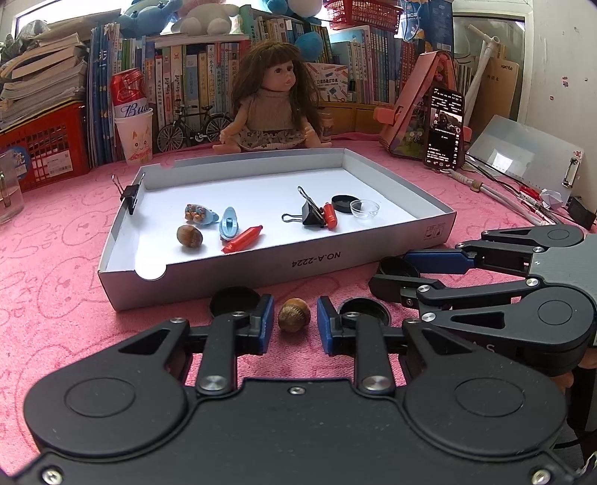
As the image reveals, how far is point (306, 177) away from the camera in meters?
0.386

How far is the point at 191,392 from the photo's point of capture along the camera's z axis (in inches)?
2.22

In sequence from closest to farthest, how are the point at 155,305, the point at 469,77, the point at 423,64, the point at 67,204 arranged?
1. the point at 155,305
2. the point at 67,204
3. the point at 423,64
4. the point at 469,77

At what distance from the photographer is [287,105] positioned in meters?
0.503

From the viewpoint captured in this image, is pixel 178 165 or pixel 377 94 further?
pixel 377 94

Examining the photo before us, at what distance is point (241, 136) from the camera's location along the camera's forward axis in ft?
1.716

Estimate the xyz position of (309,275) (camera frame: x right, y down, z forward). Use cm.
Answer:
(0.9, 2.9, 20.4)

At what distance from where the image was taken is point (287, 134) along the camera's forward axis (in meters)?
0.529

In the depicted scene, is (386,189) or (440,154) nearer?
(386,189)

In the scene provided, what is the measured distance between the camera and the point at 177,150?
0.521 meters

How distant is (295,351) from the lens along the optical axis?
15.1cm

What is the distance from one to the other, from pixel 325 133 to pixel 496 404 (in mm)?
624

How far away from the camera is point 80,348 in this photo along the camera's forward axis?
0.128 meters

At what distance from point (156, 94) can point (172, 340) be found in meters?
0.580

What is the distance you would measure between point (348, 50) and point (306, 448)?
0.762 m

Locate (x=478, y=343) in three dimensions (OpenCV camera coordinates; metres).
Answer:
(0.080, 0.048, 0.097)

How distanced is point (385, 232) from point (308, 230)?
0.079m

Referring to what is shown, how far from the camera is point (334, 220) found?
0.264 m

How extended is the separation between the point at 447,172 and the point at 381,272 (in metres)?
0.388

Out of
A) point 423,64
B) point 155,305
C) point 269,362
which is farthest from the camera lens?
point 423,64

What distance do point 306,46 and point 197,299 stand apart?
0.619 m

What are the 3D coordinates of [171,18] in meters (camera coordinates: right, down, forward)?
(-0.314, -0.545, 0.485)

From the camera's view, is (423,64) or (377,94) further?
(377,94)
